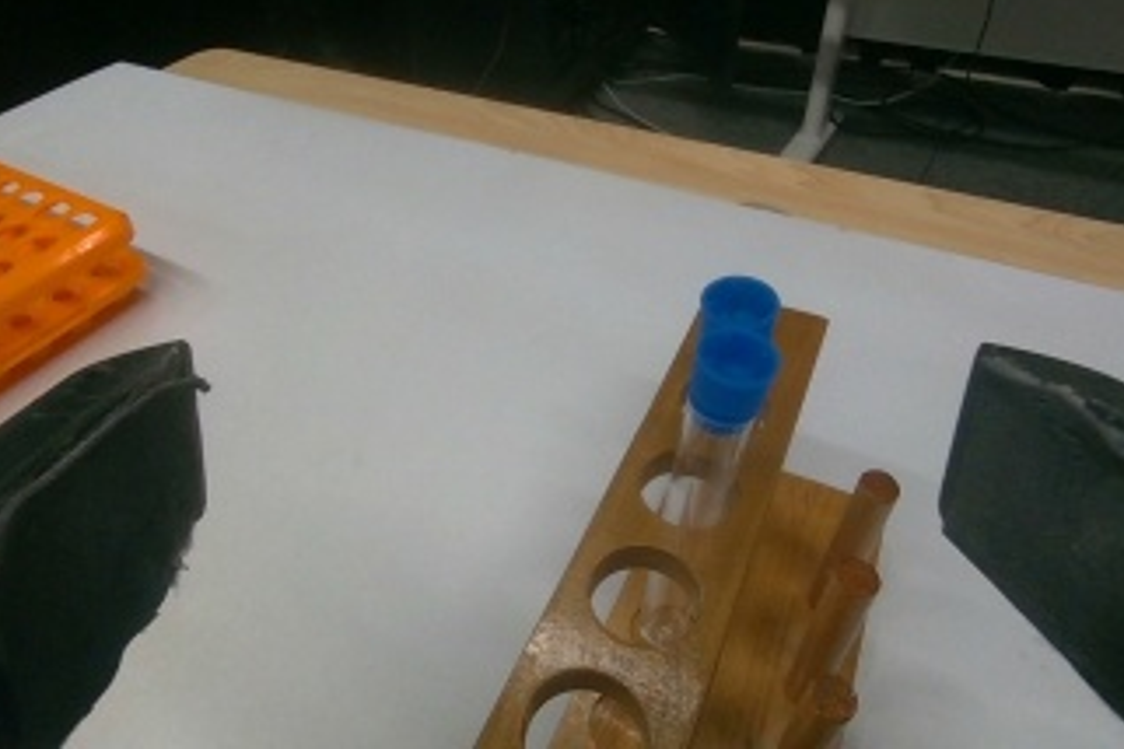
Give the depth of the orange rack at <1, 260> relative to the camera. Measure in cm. about 34.0 cm
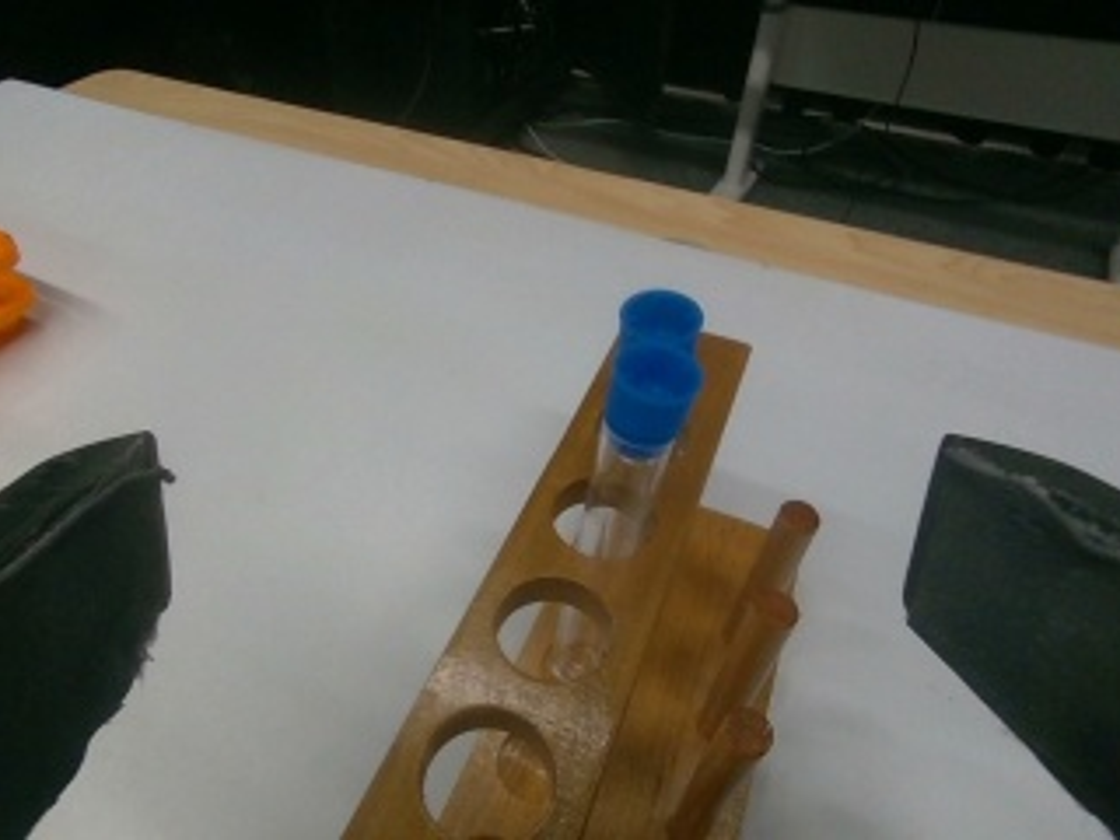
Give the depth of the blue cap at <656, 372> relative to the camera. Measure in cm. about 14.2 cm
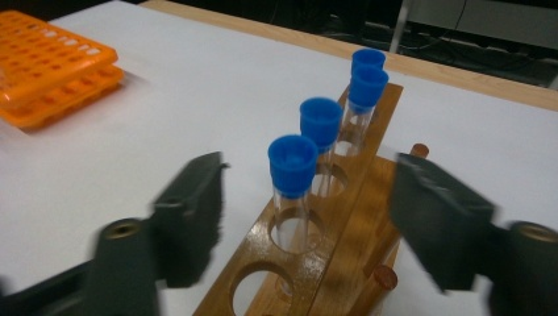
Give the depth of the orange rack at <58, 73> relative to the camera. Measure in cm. about 28.9 cm
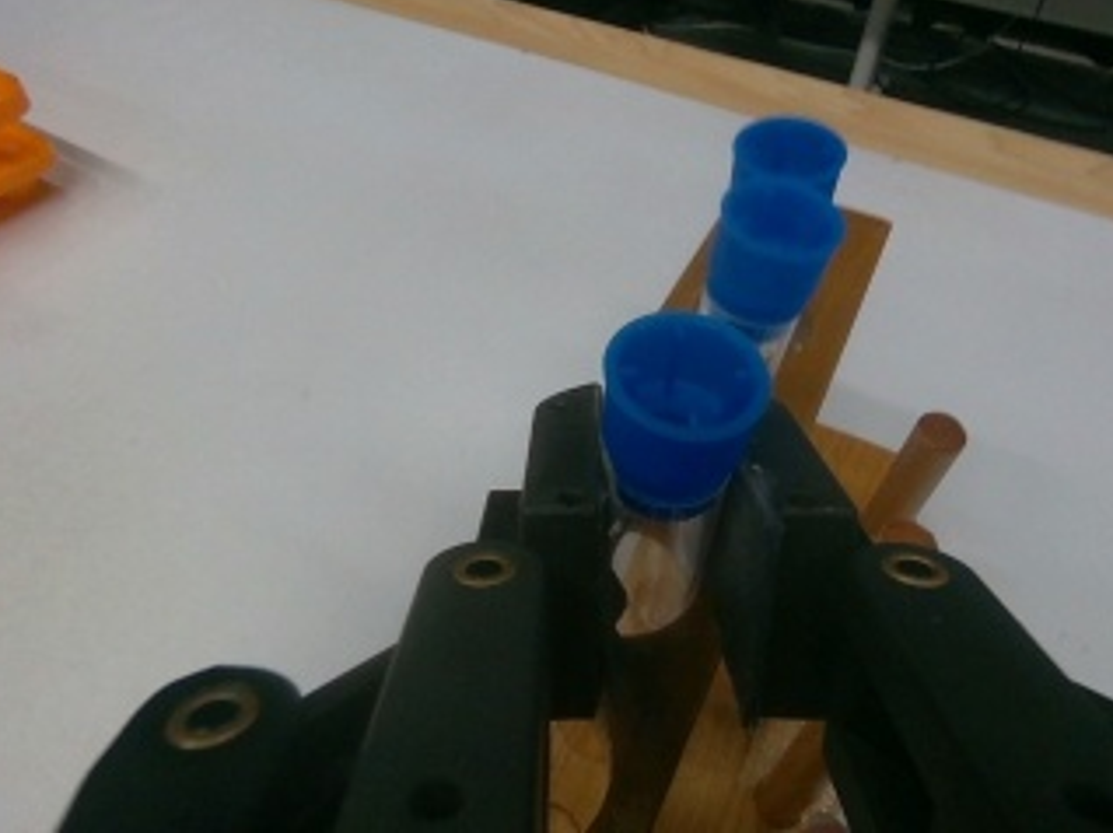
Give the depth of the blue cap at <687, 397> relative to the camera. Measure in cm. about 8.0 cm
